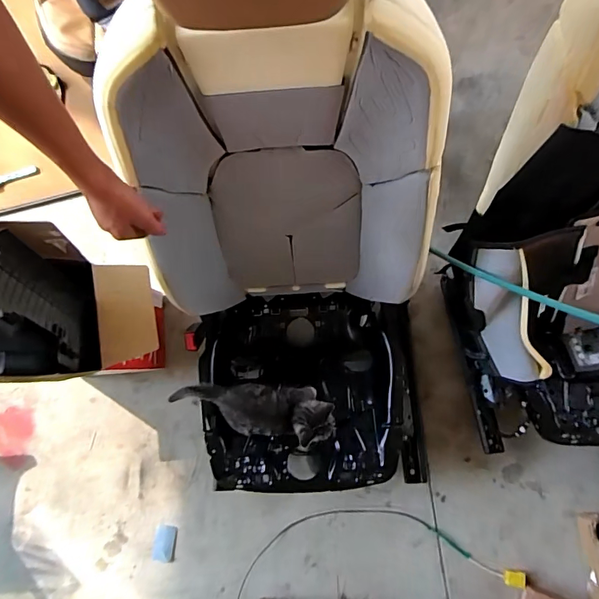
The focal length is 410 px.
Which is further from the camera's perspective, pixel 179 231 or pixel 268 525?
pixel 268 525

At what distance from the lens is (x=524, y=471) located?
3.526 feet

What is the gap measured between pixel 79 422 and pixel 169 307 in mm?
387

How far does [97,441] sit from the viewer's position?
1.115 metres

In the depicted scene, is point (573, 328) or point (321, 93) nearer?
point (321, 93)

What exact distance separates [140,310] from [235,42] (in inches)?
20.48

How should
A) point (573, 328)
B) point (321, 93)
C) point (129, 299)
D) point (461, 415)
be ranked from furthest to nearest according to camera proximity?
point (461, 415)
point (573, 328)
point (129, 299)
point (321, 93)

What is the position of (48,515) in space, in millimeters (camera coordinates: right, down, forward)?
(-644, 554, 1060)

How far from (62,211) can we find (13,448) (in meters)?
0.679

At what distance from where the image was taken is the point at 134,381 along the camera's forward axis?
1.196 meters

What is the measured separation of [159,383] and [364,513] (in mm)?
664

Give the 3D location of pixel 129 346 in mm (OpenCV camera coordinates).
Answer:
(-333, 92, 811)

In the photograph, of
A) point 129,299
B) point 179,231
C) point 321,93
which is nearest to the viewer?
point 321,93

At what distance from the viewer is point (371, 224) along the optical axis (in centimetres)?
76.5

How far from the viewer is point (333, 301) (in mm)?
1094

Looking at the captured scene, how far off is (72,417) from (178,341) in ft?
1.122

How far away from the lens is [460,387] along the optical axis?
3.725 feet

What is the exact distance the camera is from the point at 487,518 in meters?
1.052

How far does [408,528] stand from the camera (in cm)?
105.3

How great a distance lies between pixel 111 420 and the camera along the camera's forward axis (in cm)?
114.1

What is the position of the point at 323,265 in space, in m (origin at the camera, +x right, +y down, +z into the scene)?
(0.052, -0.074, 0.893)

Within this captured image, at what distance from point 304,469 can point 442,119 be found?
0.876 m
